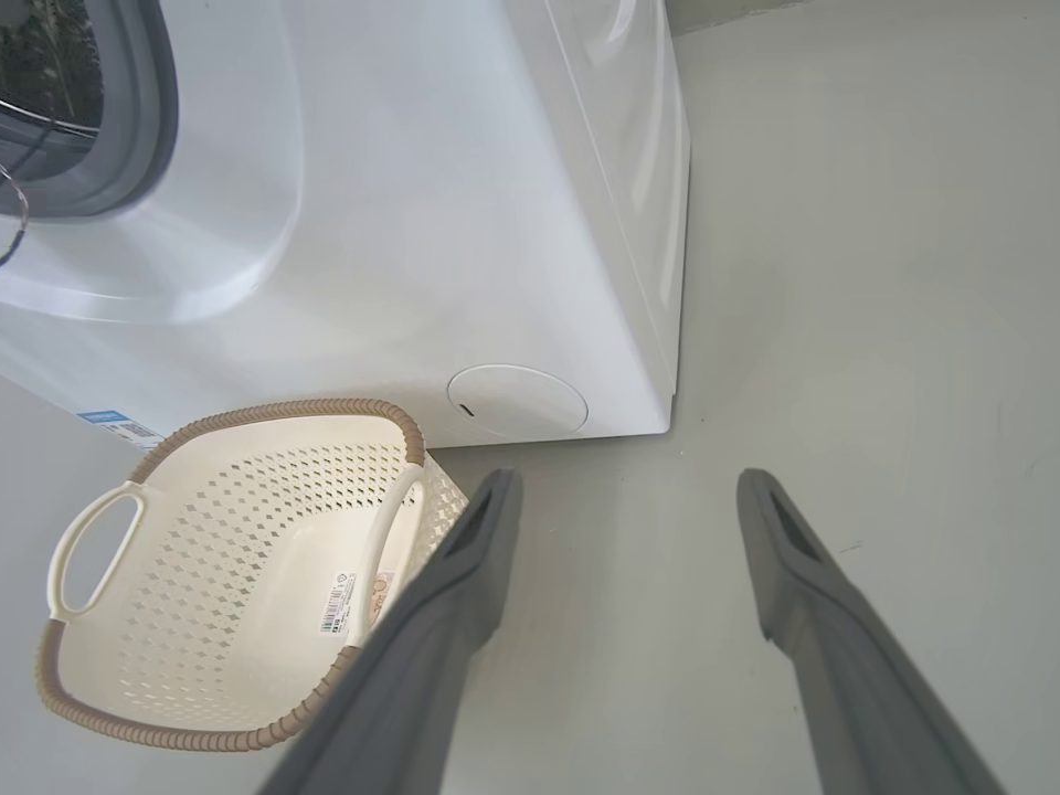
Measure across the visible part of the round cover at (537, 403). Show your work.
Actual size ≈ 10.8 cm
Edges: (451, 403), (585, 403)
Size in pixels = 585 − 451 = 134 px
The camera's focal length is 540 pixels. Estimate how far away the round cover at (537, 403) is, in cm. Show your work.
Distance from the camera = focal length × actual size / size in pixels = 540 × 10.8 / 134 = 43.5 cm
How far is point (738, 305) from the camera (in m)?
0.50
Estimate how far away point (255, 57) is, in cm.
22.2
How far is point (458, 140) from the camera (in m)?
0.23
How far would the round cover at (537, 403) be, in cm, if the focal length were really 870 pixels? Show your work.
Distance from the camera = focal length × actual size / size in pixels = 870 × 10.8 / 134 = 70.1 cm
